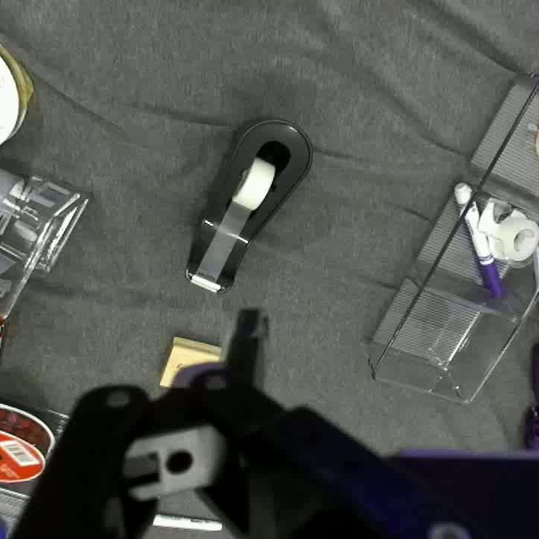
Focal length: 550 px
From the camera's viewpoint, on which side of the marker at x=463, y=192 is the black tape dispenser at x=264, y=169 not located: left or right?
(a) left
(b) right
=> b
For a grab at the centre of this view, which way should the robot correct to get the marker at x=463, y=192, right or left?
(a) left
(b) right
=> b
